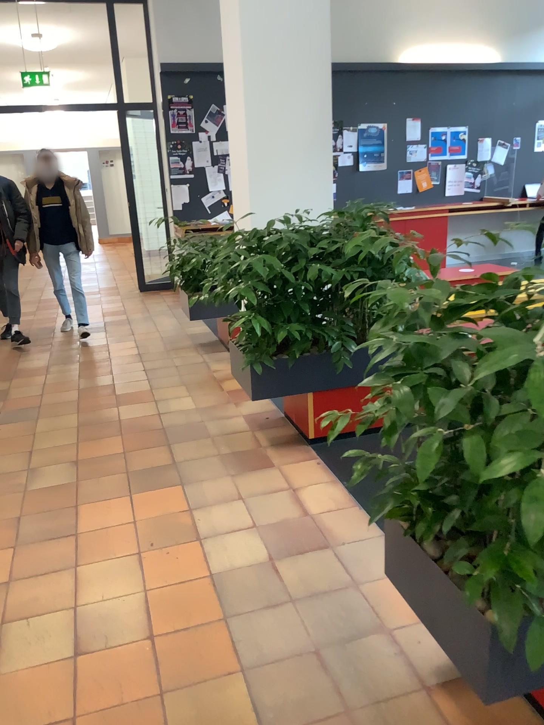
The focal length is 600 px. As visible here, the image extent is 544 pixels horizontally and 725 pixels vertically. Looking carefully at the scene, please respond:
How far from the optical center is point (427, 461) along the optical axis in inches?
43.8

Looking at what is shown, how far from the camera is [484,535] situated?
1.35 meters

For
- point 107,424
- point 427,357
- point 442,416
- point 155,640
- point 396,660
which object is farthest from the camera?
point 107,424

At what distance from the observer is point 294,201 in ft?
13.2

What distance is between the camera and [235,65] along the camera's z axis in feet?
12.1

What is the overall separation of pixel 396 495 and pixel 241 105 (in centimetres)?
296

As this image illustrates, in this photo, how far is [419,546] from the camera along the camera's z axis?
158cm

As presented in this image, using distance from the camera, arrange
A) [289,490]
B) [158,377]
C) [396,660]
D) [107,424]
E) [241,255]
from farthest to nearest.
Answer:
[158,377] → [107,424] → [241,255] → [289,490] → [396,660]

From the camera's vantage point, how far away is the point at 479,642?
1.35m

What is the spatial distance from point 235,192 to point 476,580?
3.19 metres

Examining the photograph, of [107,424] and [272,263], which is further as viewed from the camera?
[107,424]

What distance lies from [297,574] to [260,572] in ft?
0.47

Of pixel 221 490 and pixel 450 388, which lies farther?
pixel 221 490

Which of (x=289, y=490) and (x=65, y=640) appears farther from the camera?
(x=289, y=490)

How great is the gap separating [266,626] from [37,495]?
1.49m

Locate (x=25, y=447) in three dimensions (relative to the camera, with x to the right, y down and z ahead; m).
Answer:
(-1.44, 0.54, 3.53)

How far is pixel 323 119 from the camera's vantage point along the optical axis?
3.93m

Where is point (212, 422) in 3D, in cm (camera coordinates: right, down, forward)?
(-36, 42, 374)

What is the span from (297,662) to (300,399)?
65.6 inches

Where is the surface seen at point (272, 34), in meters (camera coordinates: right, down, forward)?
(0.01, -1.97, 3.69)

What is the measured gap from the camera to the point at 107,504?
9.39 ft

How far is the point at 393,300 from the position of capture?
4.57 ft

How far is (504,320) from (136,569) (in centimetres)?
174
